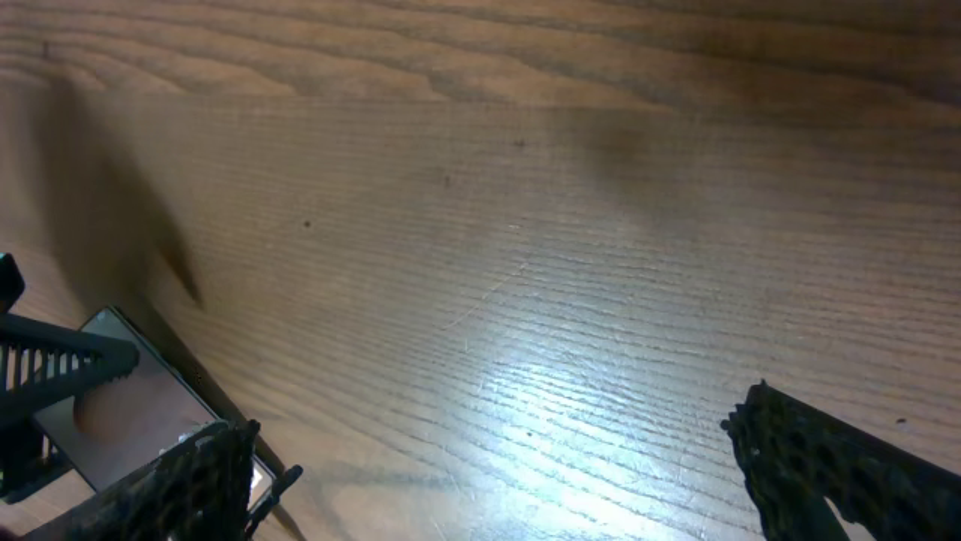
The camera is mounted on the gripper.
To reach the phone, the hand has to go left.
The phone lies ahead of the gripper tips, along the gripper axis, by 6.5in.
